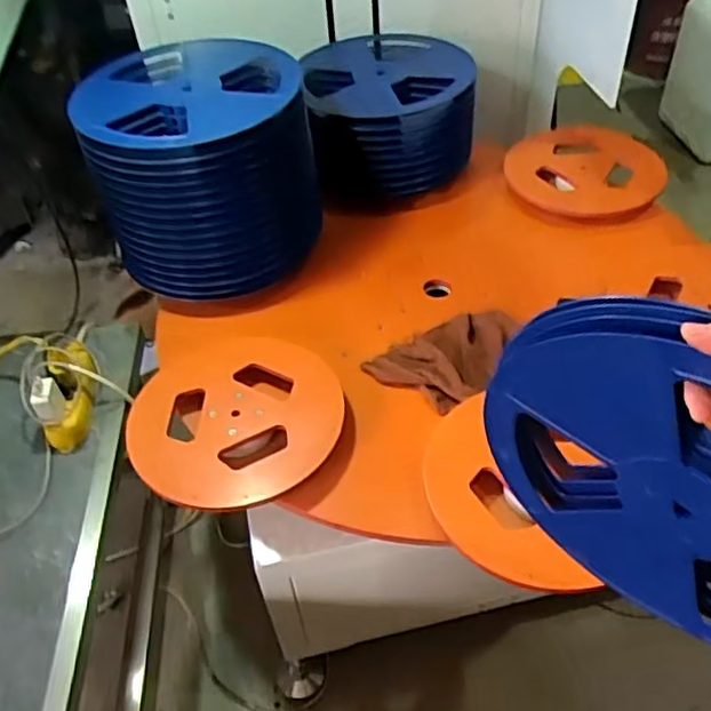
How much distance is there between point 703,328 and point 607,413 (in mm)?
114

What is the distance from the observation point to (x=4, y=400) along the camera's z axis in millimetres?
1004

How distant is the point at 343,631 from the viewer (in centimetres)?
106.2

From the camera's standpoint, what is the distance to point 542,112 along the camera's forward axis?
138.7 cm

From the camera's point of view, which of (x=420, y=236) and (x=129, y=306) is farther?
(x=129, y=306)

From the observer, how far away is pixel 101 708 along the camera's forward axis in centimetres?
114.7

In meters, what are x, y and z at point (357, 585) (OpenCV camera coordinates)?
(0.002, 0.311, 0.956)

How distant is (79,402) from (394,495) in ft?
1.49

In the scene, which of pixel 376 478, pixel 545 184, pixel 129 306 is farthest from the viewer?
pixel 129 306

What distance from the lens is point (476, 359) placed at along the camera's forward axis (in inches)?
37.41

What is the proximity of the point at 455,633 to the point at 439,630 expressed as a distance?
0.03 m

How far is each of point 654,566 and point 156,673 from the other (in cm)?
89.4

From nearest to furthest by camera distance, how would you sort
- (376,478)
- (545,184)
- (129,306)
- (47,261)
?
(376,478) < (545,184) < (129,306) < (47,261)

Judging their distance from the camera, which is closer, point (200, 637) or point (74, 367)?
point (74, 367)

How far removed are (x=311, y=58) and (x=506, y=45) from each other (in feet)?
1.14

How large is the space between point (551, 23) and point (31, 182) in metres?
1.20

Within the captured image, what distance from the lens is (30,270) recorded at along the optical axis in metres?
1.88

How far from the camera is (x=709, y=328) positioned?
0.39 m

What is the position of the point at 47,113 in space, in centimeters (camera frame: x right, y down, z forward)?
(-68.5, -53.8, 157.6)

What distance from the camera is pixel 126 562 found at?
1.24 metres

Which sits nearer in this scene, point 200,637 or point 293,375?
point 293,375

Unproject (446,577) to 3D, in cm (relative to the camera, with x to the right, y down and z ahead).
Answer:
(12.8, 31.3, 99.8)

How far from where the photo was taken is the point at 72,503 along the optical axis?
89.8cm
